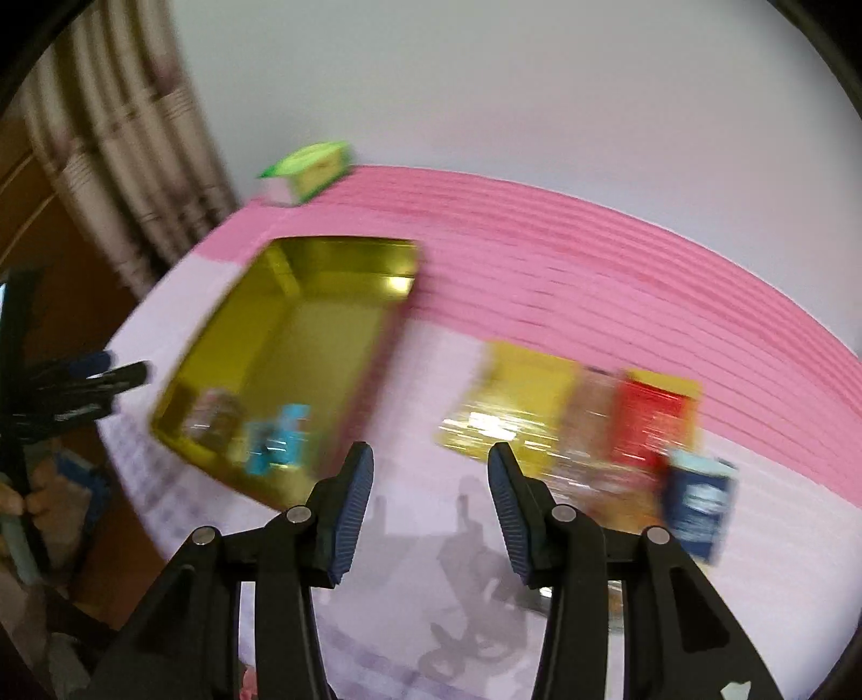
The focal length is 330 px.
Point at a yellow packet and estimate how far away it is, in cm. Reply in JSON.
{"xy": [516, 402], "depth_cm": 21.4}
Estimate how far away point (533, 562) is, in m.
0.06
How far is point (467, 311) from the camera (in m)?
0.29
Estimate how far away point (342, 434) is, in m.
0.19
